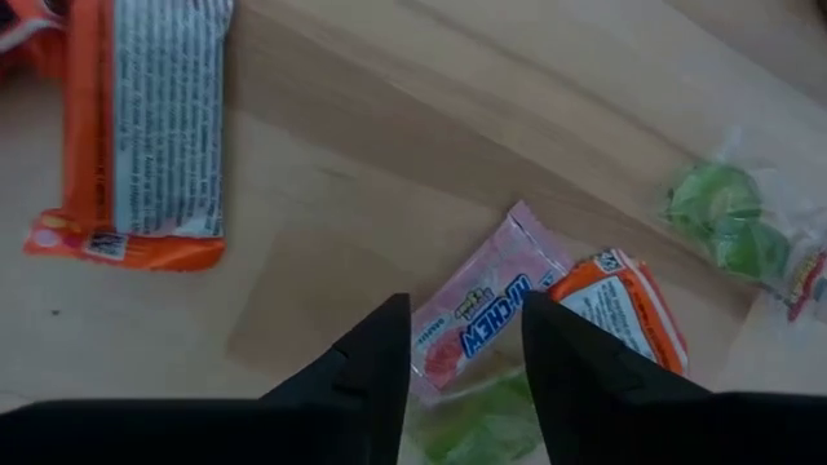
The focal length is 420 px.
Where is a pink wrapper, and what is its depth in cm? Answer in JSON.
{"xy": [521, 262], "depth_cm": 13.2}
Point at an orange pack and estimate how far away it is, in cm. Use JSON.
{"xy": [138, 217], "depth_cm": 10.3}
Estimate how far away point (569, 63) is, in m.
0.129
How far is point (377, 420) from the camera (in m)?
0.066
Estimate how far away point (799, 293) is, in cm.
14.4
